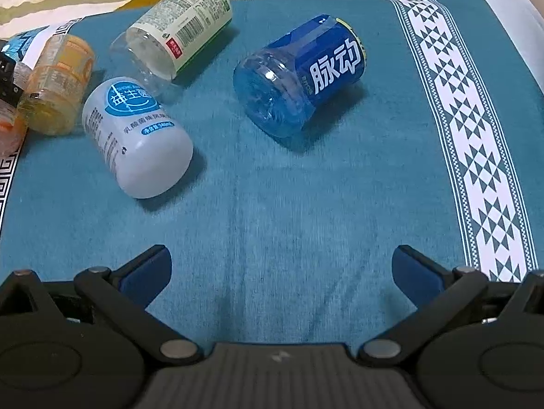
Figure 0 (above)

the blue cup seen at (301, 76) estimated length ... 105 millimetres
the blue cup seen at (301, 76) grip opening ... 59 millimetres
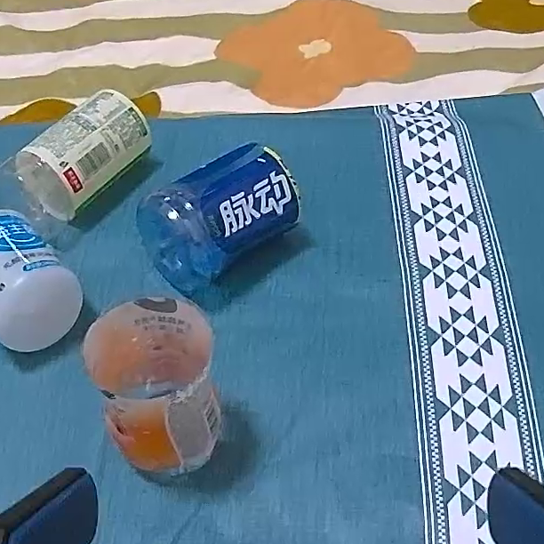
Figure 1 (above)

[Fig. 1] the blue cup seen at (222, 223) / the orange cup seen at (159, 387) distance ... 136 millimetres
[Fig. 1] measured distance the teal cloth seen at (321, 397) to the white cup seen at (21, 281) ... 180 millimetres
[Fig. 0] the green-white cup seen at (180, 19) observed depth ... 261 millimetres
